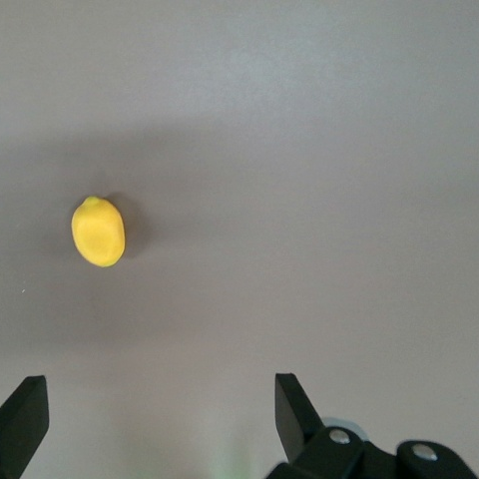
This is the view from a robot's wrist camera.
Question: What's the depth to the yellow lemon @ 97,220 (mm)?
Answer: The camera is 464 millimetres from the yellow lemon @ 97,220.

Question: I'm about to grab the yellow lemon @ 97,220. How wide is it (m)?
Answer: Probably around 0.060 metres.

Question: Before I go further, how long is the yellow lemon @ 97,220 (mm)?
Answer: About 88 millimetres, I think.

